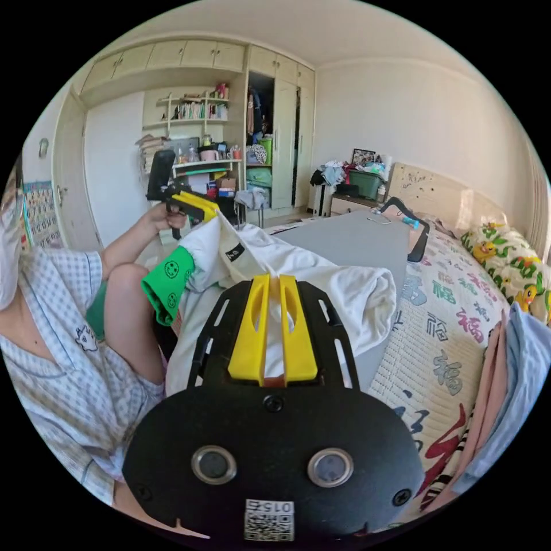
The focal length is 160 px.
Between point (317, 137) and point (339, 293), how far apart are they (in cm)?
343.0

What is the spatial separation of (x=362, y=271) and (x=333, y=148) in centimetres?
310.6

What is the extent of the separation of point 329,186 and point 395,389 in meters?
2.487

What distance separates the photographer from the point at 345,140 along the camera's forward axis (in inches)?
78.19

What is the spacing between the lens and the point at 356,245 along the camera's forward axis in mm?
607

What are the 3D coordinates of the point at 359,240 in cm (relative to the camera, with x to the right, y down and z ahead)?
(37.5, -17.3, 66.4)

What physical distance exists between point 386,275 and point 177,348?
0.417 m

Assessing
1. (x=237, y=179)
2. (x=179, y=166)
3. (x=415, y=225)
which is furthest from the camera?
(x=237, y=179)

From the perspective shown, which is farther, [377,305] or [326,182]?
[326,182]

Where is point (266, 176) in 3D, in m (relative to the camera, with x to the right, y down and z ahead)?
(-0.158, -1.703, 2.395)

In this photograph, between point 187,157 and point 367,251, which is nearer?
point 367,251

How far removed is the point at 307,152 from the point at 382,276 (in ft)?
10.566

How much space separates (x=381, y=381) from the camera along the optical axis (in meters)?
0.200

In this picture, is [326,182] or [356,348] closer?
[356,348]

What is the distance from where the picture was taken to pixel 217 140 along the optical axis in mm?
2078

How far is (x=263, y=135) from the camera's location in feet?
6.672

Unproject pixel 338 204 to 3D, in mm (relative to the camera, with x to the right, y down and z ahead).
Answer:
(870, -1030, 2028)

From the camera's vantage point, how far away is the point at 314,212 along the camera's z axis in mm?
2494

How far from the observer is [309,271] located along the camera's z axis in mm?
322

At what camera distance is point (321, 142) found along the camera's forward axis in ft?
7.548

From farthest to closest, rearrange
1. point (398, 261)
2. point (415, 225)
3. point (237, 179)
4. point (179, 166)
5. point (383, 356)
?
point (237, 179)
point (179, 166)
point (415, 225)
point (398, 261)
point (383, 356)

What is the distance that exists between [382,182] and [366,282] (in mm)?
2425

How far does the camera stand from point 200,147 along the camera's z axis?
5.686 feet
